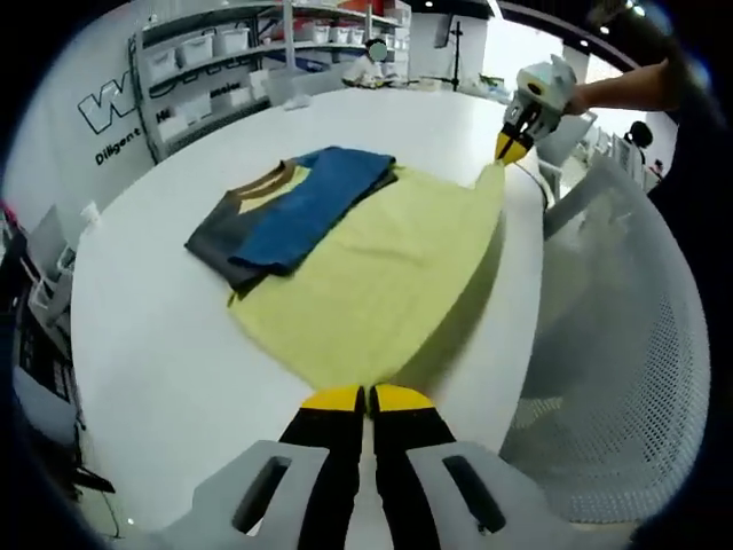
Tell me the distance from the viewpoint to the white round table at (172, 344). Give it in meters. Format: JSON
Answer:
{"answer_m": 0.188}
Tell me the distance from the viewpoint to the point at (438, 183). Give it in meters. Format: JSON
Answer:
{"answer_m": 0.375}
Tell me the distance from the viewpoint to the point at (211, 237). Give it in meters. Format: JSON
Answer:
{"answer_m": 0.280}
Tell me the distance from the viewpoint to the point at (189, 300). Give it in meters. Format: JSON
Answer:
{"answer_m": 0.225}
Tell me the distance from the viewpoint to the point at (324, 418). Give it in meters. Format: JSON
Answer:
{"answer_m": 0.077}
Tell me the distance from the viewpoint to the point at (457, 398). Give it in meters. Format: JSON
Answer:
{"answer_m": 0.169}
